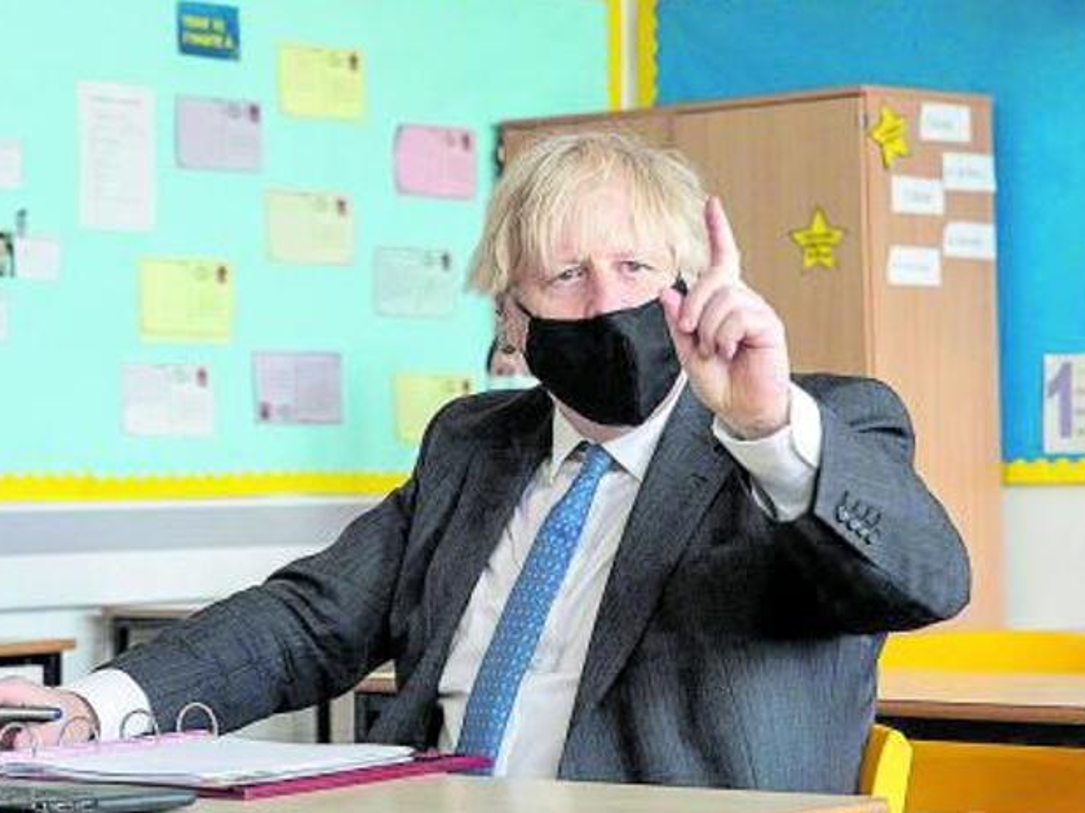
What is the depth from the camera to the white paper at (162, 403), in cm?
606.1
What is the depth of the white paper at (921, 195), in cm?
623.0
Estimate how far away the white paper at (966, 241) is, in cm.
628.5
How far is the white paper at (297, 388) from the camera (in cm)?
632.0
